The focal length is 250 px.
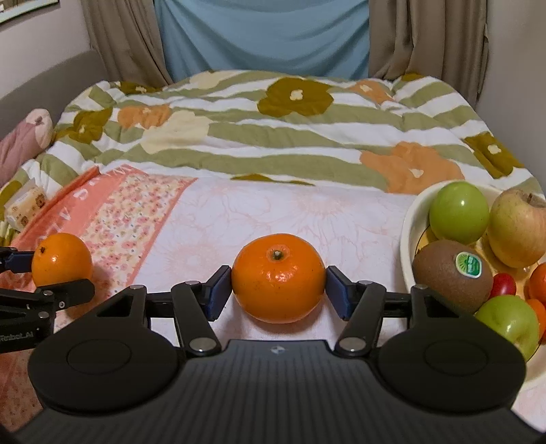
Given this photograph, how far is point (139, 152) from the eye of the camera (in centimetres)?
70.1

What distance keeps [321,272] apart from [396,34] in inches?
45.35

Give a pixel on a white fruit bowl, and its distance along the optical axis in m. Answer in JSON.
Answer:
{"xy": [411, 222], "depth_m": 0.171}

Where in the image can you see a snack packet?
[25, 204]

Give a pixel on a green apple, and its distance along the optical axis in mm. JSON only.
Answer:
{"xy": [458, 212], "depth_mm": 161}

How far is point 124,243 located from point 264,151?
47.2 centimetres

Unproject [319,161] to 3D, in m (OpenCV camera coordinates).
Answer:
(0.099, -0.115, 0.575)

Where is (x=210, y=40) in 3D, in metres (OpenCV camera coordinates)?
(-0.371, -0.951, 1.155)

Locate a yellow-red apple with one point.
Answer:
(516, 229)

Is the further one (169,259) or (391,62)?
(391,62)

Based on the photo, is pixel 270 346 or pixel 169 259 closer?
pixel 270 346

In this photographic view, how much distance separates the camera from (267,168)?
594mm

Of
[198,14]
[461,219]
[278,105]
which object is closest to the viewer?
[461,219]

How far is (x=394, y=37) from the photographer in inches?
32.60

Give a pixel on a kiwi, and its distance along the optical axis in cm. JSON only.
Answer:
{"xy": [452, 277], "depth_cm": 12.9}

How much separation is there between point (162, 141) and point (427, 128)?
0.802 meters

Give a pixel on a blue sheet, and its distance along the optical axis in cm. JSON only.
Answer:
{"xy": [262, 34], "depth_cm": 111.5}

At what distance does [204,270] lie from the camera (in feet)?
0.637

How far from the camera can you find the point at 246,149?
0.654m

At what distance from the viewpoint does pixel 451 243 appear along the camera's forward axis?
146 mm

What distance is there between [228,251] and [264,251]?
0.078 metres

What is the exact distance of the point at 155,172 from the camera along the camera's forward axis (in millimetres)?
647

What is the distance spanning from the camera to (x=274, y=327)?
159 millimetres
